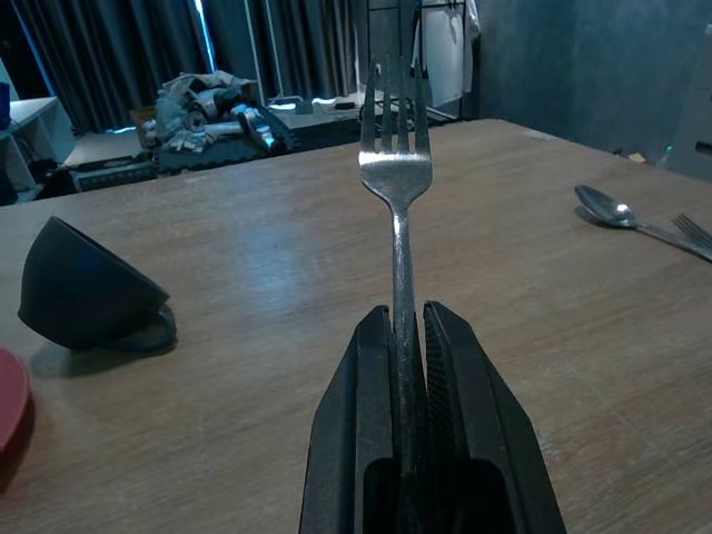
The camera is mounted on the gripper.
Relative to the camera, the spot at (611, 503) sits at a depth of 0.187 metres.
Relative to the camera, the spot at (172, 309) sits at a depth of 0.340 metres.
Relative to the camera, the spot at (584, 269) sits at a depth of 0.340 metres.
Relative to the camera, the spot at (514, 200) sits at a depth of 0.460 metres.
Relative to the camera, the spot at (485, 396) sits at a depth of 0.074 metres.
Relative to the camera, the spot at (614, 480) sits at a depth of 0.195 metres.
